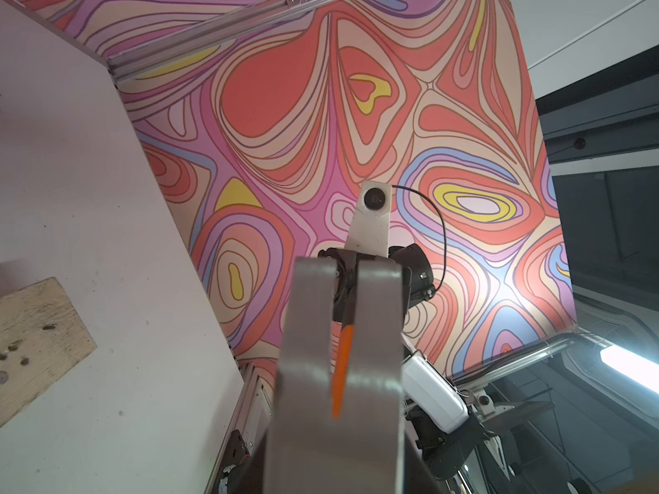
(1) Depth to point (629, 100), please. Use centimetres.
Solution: 190.8
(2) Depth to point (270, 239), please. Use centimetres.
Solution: 71.7
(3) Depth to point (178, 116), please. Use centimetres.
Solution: 66.9
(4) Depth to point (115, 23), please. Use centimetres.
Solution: 53.9
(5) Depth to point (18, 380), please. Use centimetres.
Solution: 21.8
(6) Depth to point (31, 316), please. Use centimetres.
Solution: 24.3
